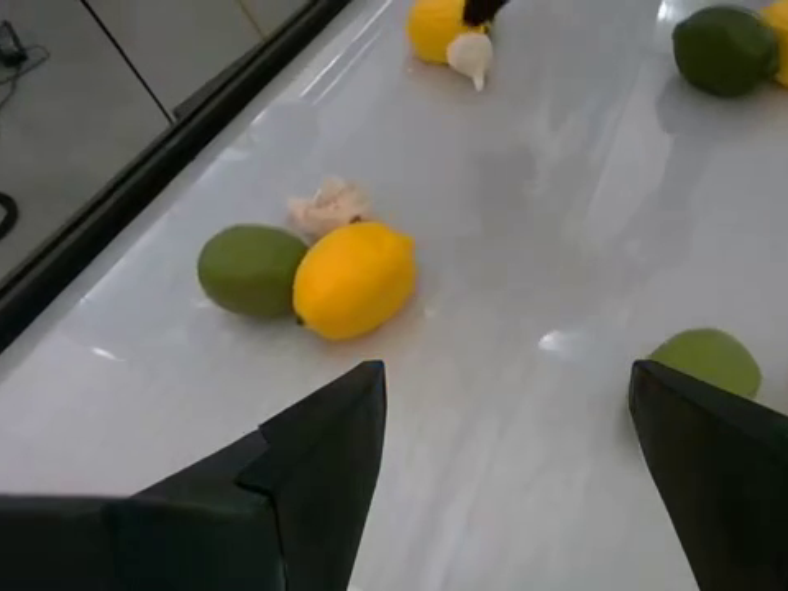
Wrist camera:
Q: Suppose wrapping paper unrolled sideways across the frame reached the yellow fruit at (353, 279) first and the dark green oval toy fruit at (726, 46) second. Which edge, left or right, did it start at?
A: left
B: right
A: A
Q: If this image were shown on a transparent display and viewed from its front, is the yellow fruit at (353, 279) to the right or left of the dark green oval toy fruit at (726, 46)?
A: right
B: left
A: B
